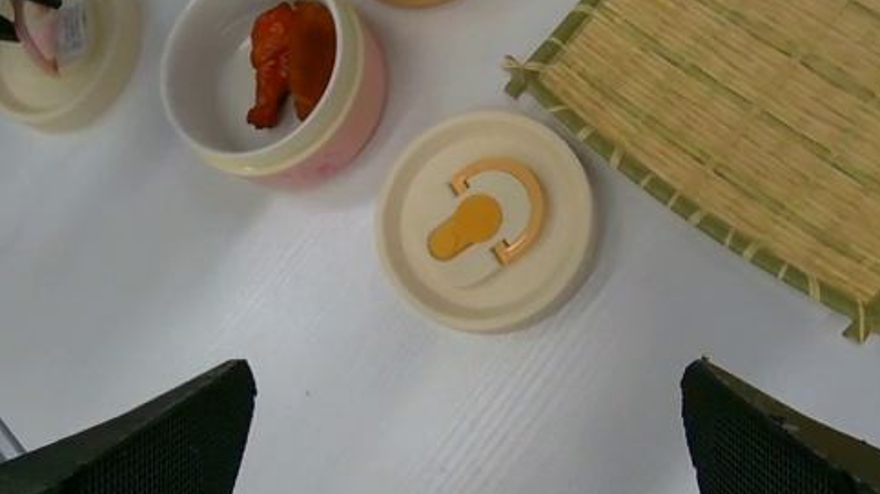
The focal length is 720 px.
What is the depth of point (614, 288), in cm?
35.9
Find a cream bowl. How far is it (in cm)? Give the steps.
Position in the image: (208, 75)
Edge pixels: (184, 9), (360, 148)
Apparent span = √((360 − 184)² + (148 − 9)²) = 224 px
Physical span ≈ 12.2 cm
Distance from the camera = focal length × physical span ÷ apparent span = 720 × 12.2 ÷ 224 = 39.2 cm
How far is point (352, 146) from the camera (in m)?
0.39
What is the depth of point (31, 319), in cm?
45.4
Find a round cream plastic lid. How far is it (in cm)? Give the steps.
Position in the image: (487, 203)
Edge pixels: (486, 112), (486, 330)
Apparent span = 330 − 112 = 218 px
Physical span ≈ 11.4 cm
Distance from the camera = focal length × physical span ÷ apparent span = 720 × 11.4 ÷ 218 = 37.7 cm
